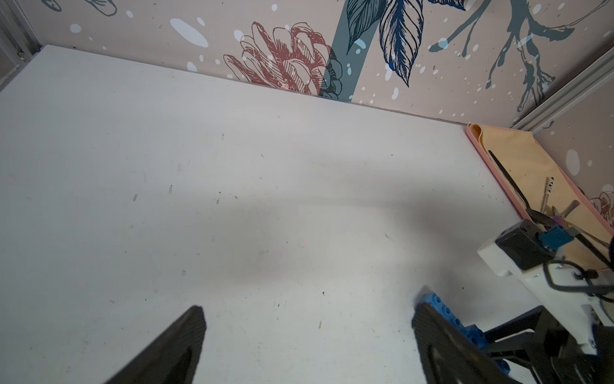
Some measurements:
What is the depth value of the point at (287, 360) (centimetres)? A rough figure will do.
24 cm

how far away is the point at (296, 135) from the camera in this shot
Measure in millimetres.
411 mm

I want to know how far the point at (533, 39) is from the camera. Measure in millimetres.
506 mm

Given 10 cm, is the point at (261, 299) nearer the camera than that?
Nope

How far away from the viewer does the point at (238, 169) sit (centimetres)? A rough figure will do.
34 cm

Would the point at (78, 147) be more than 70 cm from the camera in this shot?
Nope

